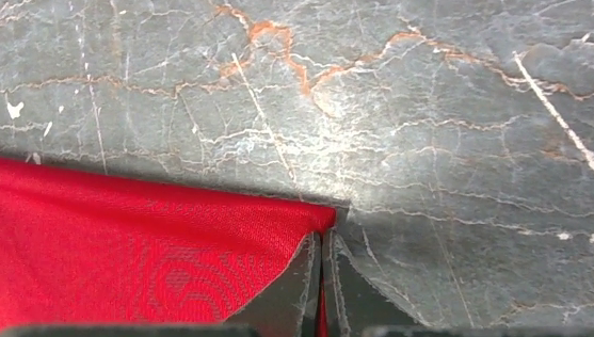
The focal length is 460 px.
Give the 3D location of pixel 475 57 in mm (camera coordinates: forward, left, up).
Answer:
(124, -49, 30)

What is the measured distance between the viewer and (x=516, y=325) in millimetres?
128

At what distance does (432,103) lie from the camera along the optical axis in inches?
5.16

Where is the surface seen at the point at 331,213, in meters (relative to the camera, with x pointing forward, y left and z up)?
(0.149, -0.011, -0.015)

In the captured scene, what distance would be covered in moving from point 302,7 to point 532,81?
0.234 feet

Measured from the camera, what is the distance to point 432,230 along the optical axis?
136mm

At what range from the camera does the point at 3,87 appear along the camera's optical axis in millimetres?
219

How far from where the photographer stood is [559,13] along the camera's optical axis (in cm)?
11.3

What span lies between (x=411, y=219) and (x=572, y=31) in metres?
0.07

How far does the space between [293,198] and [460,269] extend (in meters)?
0.06

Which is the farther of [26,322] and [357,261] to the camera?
[26,322]

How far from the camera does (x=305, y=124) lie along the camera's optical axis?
0.15 meters

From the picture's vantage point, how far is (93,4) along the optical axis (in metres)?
0.19

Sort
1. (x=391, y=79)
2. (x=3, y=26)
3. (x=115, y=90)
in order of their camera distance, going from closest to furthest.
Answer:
(x=391, y=79) < (x=115, y=90) < (x=3, y=26)

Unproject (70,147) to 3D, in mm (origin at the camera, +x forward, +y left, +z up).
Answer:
(204, 96, 9)

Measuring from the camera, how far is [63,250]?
0.21 metres

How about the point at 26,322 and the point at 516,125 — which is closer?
the point at 516,125

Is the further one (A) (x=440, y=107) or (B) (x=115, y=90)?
(B) (x=115, y=90)

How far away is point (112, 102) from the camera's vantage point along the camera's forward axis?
0.19m

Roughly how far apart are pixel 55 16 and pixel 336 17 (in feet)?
0.41

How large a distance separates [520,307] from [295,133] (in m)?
0.09

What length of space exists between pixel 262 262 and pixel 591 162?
0.11 m

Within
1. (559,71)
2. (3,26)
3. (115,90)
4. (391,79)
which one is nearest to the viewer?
(559,71)
